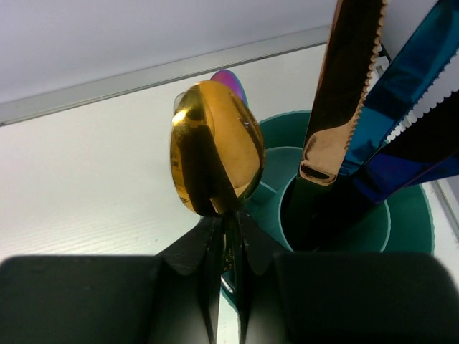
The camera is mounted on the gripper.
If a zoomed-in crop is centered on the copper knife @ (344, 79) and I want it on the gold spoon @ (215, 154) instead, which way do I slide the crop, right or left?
left
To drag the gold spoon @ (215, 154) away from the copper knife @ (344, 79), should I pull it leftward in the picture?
yes
